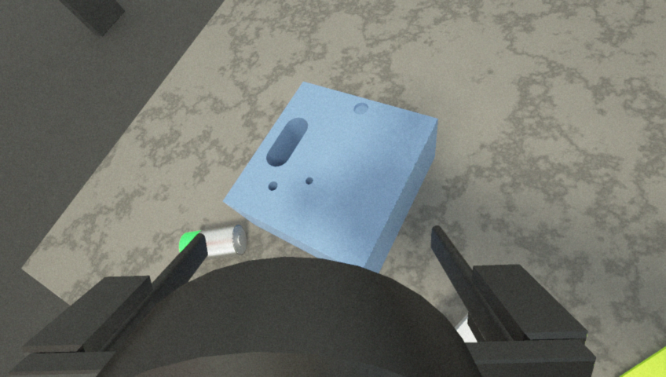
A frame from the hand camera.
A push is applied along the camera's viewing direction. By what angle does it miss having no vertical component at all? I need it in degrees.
61
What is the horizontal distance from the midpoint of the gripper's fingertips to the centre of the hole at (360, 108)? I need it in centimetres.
17
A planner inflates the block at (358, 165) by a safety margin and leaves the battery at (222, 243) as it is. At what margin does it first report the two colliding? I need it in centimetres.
1
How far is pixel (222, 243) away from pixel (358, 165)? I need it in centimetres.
16
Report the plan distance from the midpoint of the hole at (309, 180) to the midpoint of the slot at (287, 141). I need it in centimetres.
5
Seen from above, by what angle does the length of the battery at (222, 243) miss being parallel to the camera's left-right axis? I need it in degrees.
4
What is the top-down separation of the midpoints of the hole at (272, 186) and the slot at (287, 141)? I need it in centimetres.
5
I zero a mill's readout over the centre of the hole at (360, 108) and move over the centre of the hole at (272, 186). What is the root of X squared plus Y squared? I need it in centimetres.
11
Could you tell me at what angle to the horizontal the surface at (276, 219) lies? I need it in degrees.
0
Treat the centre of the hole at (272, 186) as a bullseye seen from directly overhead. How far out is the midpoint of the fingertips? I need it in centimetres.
12
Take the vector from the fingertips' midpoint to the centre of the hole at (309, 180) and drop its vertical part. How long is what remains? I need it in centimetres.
10
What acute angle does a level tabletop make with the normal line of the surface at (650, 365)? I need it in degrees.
89
